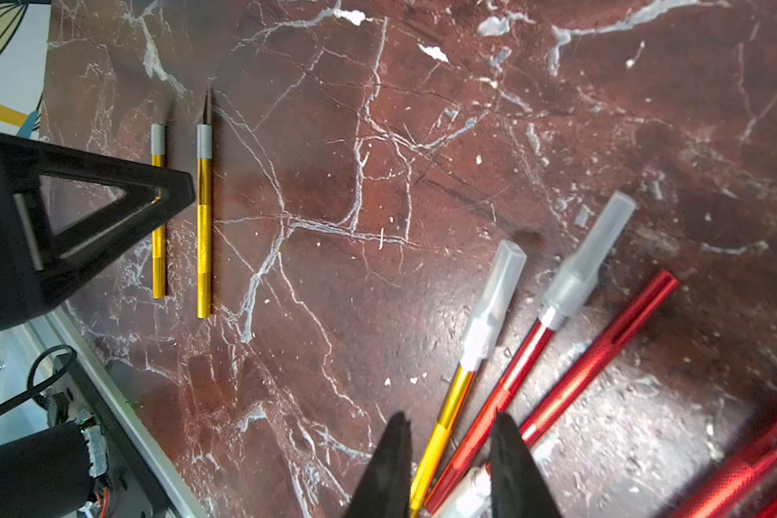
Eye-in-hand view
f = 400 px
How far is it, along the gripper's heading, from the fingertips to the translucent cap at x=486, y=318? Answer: 5.2 cm or so.
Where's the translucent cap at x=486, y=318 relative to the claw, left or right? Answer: Right!
